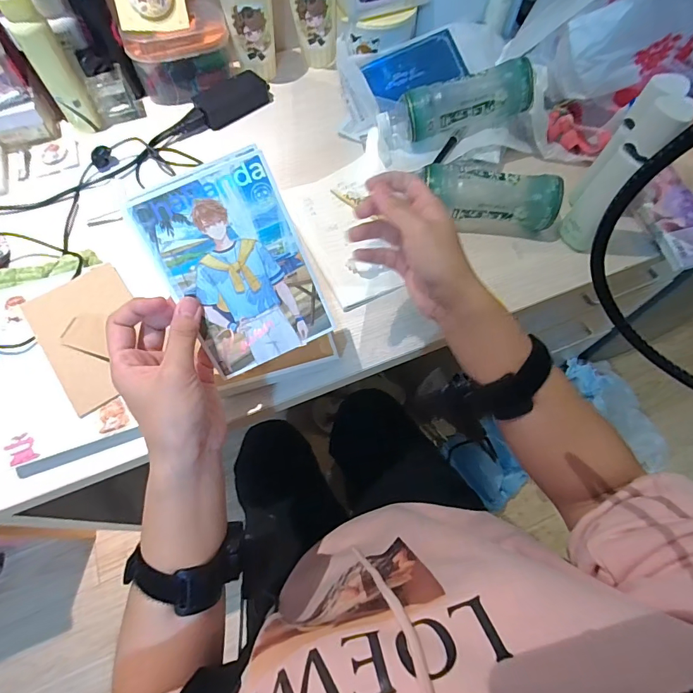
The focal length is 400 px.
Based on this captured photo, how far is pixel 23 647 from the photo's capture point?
3.299ft

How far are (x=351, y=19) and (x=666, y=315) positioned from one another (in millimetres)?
1312

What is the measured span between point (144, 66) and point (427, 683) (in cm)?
79.9

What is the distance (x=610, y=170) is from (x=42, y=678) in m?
1.546

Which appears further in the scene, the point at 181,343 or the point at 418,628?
the point at 181,343

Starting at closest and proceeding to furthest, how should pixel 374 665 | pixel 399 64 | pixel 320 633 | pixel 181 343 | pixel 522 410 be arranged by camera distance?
pixel 374 665, pixel 320 633, pixel 181 343, pixel 522 410, pixel 399 64

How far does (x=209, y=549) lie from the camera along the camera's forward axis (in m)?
0.298

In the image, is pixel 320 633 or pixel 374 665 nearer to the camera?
pixel 374 665

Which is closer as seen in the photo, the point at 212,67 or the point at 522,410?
the point at 522,410

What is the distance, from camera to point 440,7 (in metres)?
0.654

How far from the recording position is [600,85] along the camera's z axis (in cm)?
53.9

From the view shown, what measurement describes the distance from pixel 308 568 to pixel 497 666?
0.336 meters

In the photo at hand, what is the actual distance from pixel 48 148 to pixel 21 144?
53 mm

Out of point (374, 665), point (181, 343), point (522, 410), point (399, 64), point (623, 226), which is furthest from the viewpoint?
point (399, 64)

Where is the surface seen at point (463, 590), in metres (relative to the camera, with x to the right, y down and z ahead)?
(0.068, 0.143, 0.236)

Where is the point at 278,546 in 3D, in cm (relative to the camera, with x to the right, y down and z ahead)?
(-9.4, 27.5, 55.3)

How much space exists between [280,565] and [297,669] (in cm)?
36.3

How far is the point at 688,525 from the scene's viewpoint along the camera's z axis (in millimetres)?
241

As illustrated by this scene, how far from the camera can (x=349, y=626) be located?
231mm

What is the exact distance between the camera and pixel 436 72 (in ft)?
1.959

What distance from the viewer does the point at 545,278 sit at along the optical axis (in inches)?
19.10

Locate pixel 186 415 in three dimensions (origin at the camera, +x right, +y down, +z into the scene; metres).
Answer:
(-0.105, 0.045, 0.265)

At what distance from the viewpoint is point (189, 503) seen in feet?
0.920
